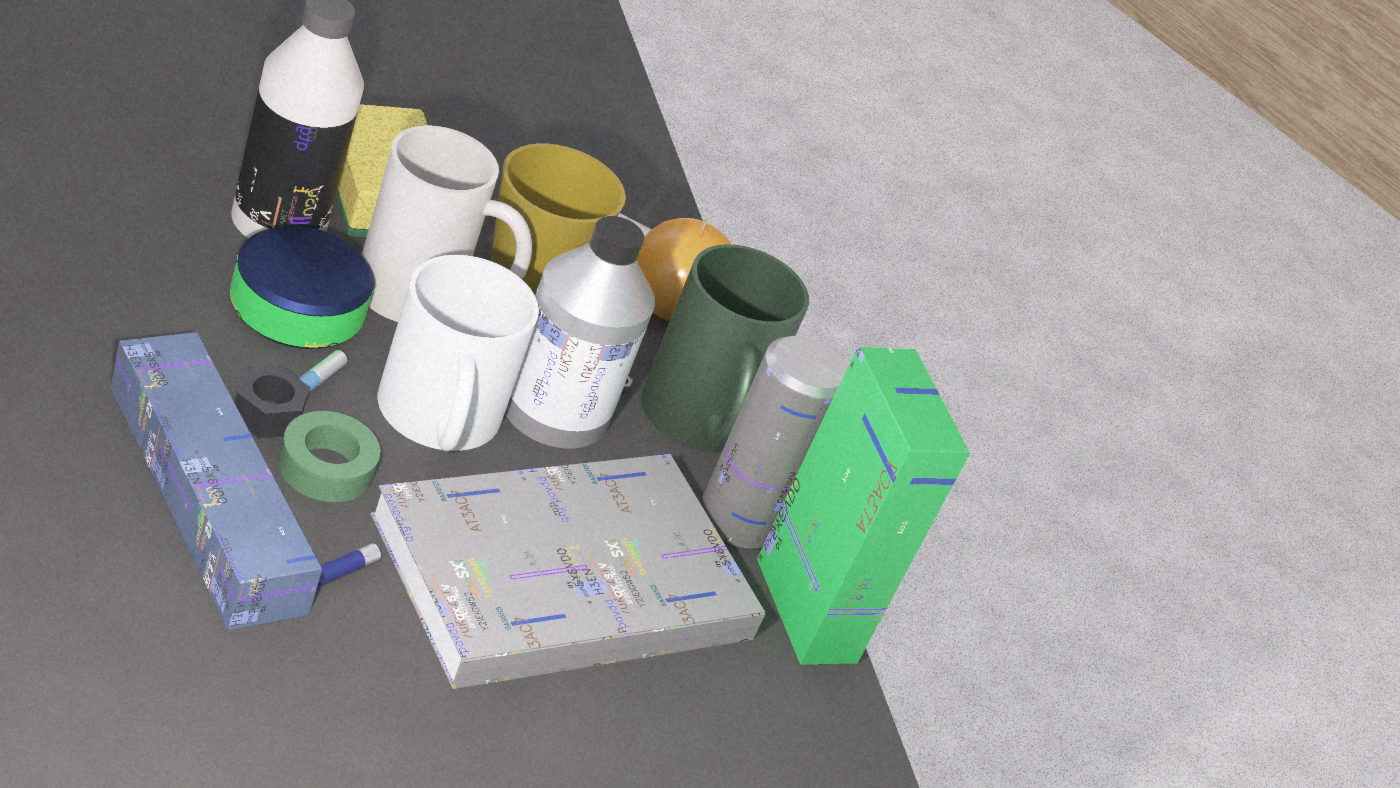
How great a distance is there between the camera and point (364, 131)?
1.46 meters

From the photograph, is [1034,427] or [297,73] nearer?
[297,73]

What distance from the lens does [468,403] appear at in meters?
1.24

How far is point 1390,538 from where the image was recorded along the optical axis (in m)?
2.74

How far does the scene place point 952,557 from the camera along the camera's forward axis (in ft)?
8.02

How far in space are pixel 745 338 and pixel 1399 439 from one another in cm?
184.5

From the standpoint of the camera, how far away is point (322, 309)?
131.3cm

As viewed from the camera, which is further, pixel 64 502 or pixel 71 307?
pixel 71 307

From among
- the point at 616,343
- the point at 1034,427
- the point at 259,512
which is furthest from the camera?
the point at 1034,427

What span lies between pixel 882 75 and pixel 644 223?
5.700ft

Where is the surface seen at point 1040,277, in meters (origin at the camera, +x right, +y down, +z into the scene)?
(0.462, -0.158, 2.940)

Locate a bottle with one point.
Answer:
(301, 125)

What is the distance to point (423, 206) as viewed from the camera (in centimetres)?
132.3

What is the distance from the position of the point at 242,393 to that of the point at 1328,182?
251.5 cm

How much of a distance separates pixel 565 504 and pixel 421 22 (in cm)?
53.5

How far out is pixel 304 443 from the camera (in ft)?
4.08

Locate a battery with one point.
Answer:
(349,563)

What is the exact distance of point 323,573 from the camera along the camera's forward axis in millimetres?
1186

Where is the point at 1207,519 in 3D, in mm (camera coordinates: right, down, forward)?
(620, 153, 2650)
